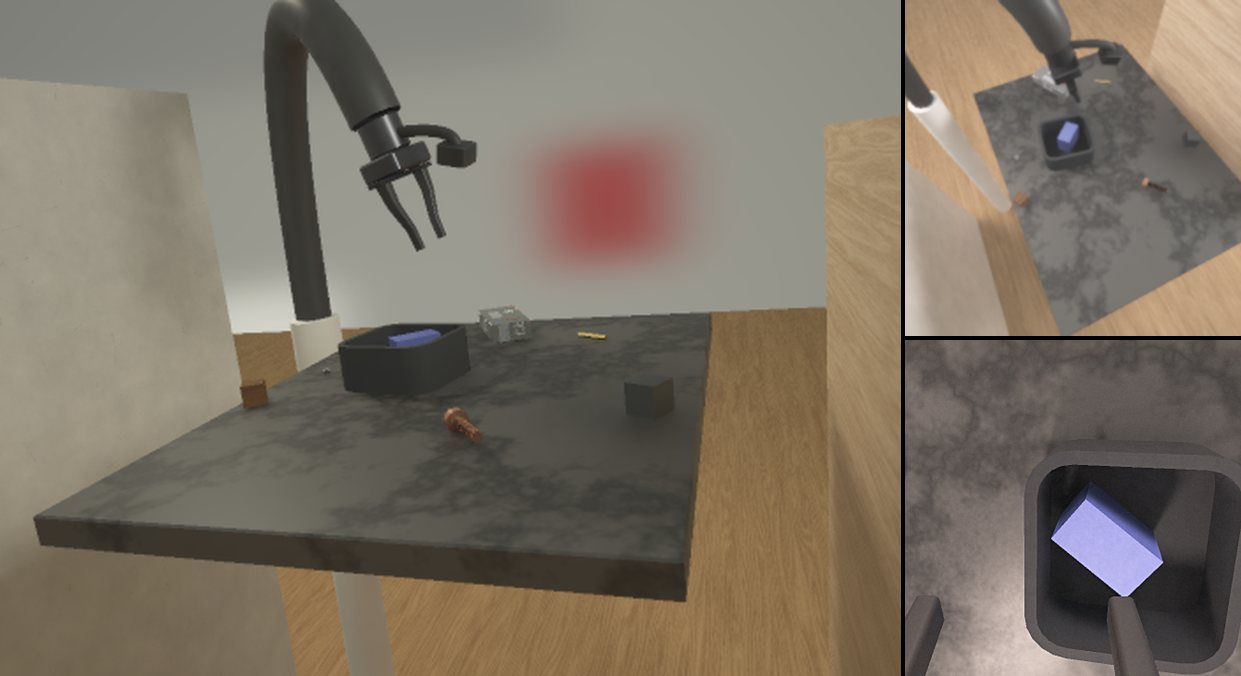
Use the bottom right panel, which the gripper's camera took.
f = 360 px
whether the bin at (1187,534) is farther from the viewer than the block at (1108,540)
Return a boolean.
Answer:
True
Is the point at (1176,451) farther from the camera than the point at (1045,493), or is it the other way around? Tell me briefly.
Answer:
That's the point at (1045,493).
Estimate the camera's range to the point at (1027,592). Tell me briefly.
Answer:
0.226 m from the camera.
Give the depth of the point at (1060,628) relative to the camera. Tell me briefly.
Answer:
About 0.252 m from the camera.
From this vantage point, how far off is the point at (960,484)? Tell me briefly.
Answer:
I'd estimate 0.270 m.
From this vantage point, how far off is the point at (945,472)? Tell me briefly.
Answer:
0.268 m.
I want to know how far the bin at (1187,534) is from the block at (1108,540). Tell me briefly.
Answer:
~0.075 m
